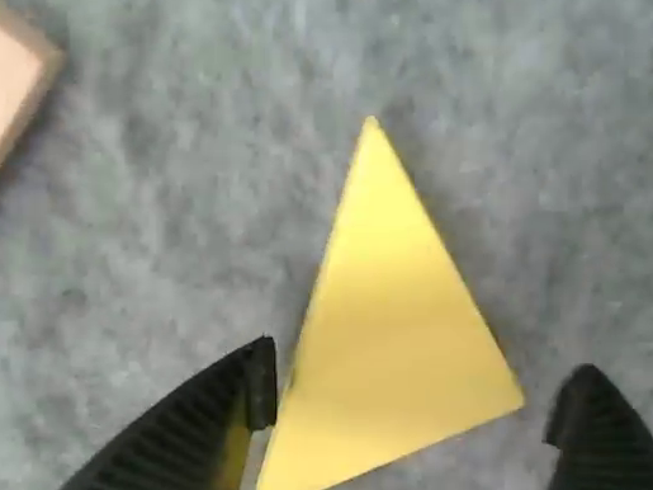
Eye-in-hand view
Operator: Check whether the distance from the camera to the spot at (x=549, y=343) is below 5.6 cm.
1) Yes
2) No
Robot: 2
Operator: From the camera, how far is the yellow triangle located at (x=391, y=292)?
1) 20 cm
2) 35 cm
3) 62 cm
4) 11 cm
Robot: 4
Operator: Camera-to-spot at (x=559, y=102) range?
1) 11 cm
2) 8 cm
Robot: 1
